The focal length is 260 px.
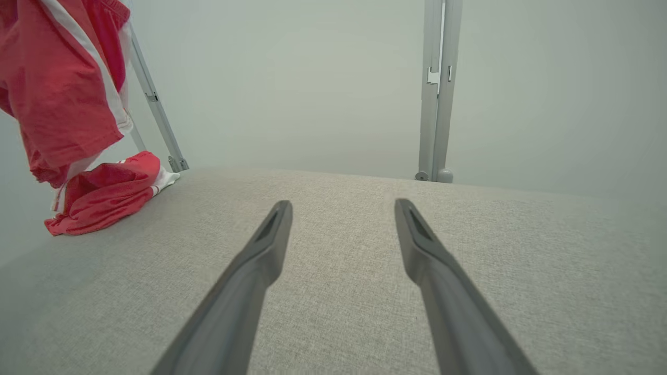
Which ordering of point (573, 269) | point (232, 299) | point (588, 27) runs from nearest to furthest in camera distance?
point (232, 299) → point (573, 269) → point (588, 27)

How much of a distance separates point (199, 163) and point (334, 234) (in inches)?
38.49

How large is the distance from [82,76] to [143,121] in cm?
85.2

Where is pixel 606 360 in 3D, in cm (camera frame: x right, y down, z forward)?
(18.0, 11.5, 15.7)

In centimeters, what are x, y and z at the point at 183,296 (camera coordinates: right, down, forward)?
(-14.8, 10.8, 25.2)

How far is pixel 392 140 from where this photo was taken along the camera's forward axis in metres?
0.712

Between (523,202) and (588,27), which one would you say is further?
(588,27)

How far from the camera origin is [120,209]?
1.344ft

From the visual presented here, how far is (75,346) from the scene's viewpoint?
0.222 metres

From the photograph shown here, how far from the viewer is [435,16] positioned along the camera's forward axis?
0.550 metres

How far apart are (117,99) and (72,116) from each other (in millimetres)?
56

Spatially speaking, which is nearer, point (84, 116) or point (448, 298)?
point (448, 298)

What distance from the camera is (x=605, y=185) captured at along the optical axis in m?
0.563

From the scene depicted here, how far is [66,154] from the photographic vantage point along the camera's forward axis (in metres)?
0.282

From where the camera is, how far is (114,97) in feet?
1.034

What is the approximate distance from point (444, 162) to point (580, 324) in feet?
1.819

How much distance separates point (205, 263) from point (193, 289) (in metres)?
0.036

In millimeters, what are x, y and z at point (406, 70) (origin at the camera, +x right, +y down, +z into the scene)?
(177, -281, 619)

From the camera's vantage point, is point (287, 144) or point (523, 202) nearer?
point (523, 202)

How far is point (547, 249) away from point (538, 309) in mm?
82

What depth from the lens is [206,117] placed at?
946 mm

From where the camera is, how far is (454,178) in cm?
70.6

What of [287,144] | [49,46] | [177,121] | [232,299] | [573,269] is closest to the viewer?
[232,299]
